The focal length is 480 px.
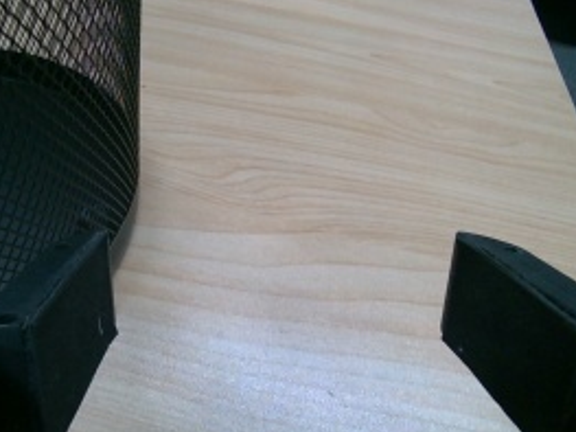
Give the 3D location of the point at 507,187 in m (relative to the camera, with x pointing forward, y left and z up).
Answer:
(0.236, -0.102, 0.013)

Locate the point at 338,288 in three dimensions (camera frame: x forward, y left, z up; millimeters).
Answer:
(180, -18, -27)

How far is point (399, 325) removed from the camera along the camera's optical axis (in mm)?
173

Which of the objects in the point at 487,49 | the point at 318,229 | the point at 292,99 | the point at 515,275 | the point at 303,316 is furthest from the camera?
the point at 487,49

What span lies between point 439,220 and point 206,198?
10.1 cm

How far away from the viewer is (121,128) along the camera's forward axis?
6.06 inches

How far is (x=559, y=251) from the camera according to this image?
212 mm

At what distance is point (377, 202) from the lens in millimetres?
214

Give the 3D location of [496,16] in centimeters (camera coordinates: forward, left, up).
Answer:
(37.5, -15.4, 14.9)

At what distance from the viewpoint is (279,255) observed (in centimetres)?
18.6

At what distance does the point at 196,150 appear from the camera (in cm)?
22.0

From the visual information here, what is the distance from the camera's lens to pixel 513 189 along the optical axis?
235 mm

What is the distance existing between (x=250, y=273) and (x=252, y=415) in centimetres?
5.3

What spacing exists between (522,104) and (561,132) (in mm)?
28

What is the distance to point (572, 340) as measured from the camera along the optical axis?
0.071 meters

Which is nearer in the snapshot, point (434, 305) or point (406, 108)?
point (434, 305)

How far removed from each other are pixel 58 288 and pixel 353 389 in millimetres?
110

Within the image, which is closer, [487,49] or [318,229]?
[318,229]

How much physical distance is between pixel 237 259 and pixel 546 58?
276 millimetres

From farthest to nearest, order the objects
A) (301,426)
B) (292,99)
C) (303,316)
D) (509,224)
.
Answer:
(292,99), (509,224), (303,316), (301,426)

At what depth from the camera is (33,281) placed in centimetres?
7.1

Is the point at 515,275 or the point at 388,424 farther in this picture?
the point at 388,424

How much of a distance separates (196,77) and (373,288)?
0.154m
